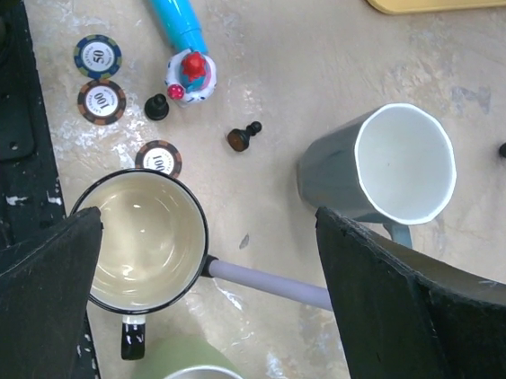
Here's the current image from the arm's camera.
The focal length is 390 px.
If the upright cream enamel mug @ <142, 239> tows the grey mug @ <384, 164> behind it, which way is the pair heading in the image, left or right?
Left.

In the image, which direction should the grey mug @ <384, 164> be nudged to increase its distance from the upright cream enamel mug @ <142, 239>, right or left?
Right.

